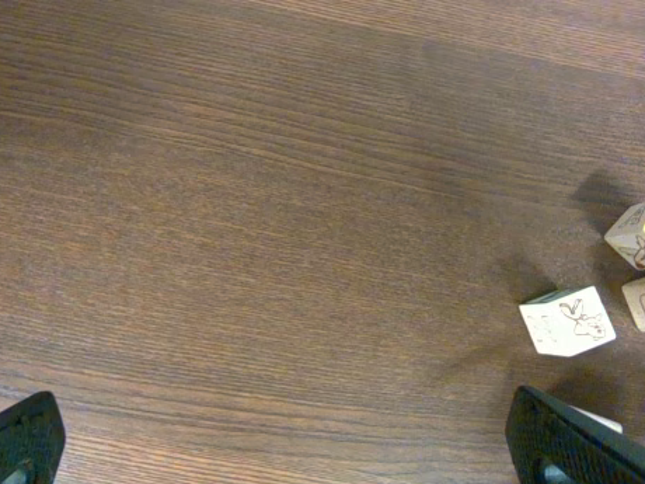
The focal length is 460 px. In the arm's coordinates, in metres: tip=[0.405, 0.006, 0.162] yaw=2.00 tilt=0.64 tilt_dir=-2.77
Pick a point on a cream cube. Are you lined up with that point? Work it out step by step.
Cream cube: at (565, 317)
Spot straight below the gripper: (274, 367)
Gap right in the image ≈ 0.156 m
Gap up in the image ≈ 0.029 m
Image right, in the arm's axes = (cos(yaw), sin(yaw)) = (cos(2.00), sin(2.00)) = (-0.416, 0.909)
Image up, in the arm's axes = (-sin(yaw), cos(yaw)) = (-0.909, -0.416)
Move = gap right × image right + gap up × image up = 0.156 × (-0.416, 0.909) + 0.029 × (-0.909, -0.416) = (-0.091, 0.130) m
Target = tip + move = (0.405, 0.006) + (-0.091, 0.130) = (0.314, 0.136) m
Length of the move = √((-0.091)² + 0.130²) = 0.159 m
Lined up (within 0.02 m)? 0.159 ≥ 0.02, so no
